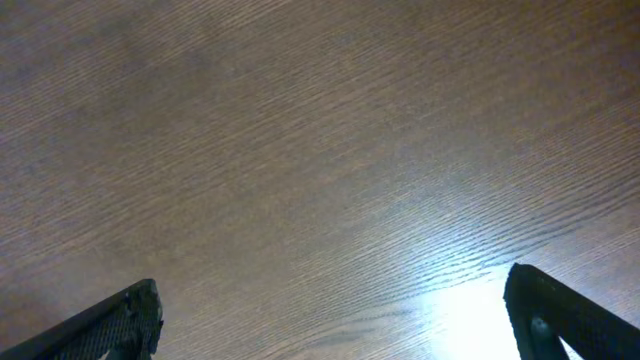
Point [198, 261] has a depth from the camera of 0.266 metres.
The estimated depth of point [446, 232] from the camera is 0.273 metres.
The distance from point [446, 232] to point [609, 257] is 0.149 metres.
The camera is separated from point [234, 27] by 0.252 metres.
Point [609, 257] lies at roughly 0.282 metres from the camera.
Point [581, 23] lies at roughly 0.264 metres from the camera.
The scene depth at point [442, 173] is 0.269 metres.
